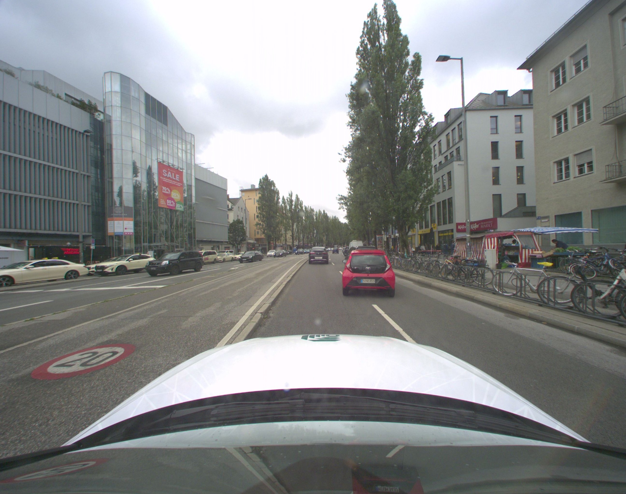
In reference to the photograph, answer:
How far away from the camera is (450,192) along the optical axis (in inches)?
1273

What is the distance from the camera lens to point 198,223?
51249mm

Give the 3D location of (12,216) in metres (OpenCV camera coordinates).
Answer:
(-32.15, -3.05, 24.73)

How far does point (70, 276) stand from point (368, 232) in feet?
152

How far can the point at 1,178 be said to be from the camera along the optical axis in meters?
24.1

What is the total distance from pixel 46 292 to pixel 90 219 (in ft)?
94.3

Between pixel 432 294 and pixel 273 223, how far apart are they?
69.2 metres

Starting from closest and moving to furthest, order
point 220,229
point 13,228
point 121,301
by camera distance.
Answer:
point 121,301
point 13,228
point 220,229

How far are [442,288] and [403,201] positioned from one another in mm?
19240

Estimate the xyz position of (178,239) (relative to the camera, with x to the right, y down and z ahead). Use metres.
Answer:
(-23.00, -0.94, 38.90)

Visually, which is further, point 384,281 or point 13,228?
point 13,228

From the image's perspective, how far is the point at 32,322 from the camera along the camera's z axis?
4.96m

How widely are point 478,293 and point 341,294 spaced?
3.96m

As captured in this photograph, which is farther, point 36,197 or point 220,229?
point 220,229

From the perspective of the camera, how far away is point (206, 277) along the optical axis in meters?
12.6

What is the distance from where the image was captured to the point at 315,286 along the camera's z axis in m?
9.08

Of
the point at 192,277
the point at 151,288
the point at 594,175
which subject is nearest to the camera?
the point at 151,288

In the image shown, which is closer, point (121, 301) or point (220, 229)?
point (121, 301)

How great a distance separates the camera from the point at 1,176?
24.1 metres

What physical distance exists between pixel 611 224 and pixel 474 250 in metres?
9.60

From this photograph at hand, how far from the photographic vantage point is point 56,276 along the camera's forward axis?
47.8 ft

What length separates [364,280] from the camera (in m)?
6.87

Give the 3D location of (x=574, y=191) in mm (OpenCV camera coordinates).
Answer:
(20273, -4216, 18474)
